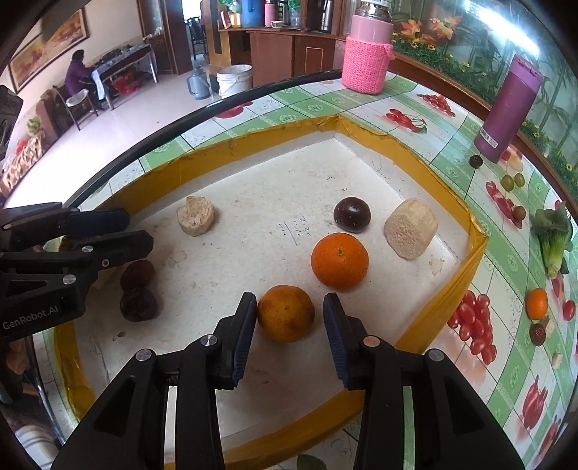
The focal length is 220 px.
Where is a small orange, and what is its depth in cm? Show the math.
Location: (340, 260)
Edge pixels: (323, 237), (355, 285)
Size in the image = √((355 − 323)² + (285 − 237)²) = 58 px
Actual size ≈ 3.4 cm
Distance from the camera = focal length × actual size ÷ size in the image = 220 × 3.4 ÷ 58 = 12.9 cm
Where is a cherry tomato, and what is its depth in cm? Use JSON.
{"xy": [466, 312], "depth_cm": 13.0}
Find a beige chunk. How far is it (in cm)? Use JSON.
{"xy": [410, 229], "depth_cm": 13.6}
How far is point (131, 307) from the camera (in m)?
0.112
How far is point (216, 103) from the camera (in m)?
0.254
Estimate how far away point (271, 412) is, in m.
0.101
